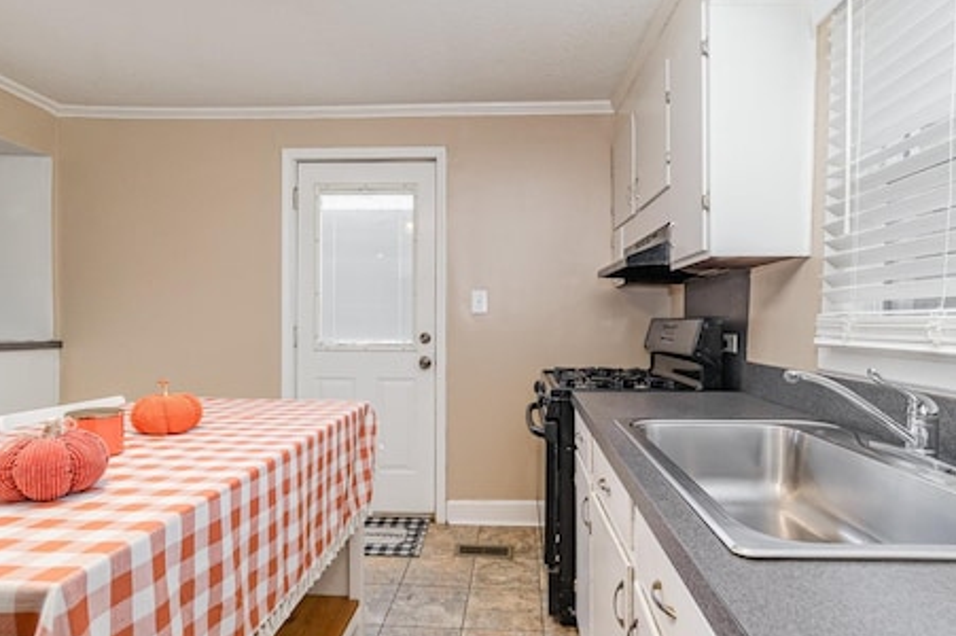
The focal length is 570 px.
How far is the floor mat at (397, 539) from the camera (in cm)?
309.4
